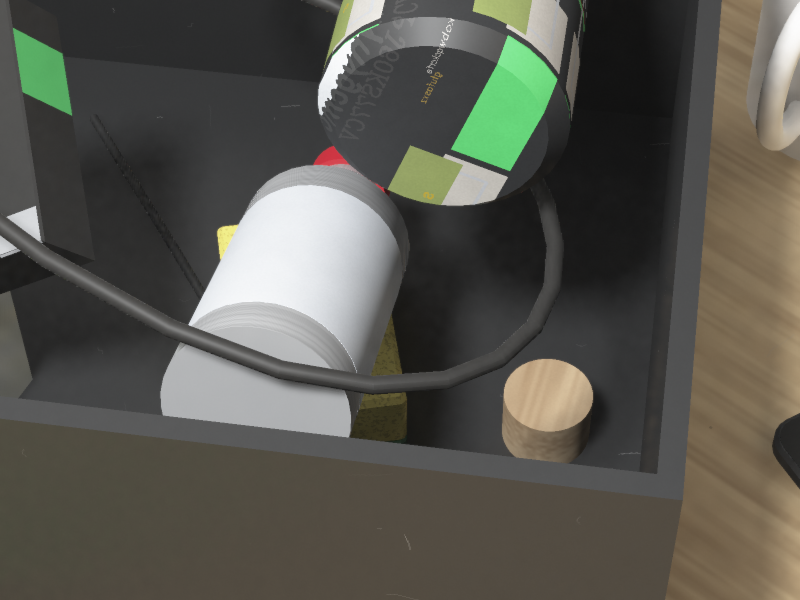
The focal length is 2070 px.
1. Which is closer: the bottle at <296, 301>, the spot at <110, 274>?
The bottle at <296, 301>.
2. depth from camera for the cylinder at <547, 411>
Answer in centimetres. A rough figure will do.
73 centimetres.
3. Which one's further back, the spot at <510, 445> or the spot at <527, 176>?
The spot at <510, 445>.
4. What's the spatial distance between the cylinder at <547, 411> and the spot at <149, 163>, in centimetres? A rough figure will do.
21 centimetres.
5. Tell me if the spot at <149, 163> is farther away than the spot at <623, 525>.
Yes.
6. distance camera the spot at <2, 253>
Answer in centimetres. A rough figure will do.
66 centimetres.
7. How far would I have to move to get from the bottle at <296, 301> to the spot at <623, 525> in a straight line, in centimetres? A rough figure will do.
13 centimetres.
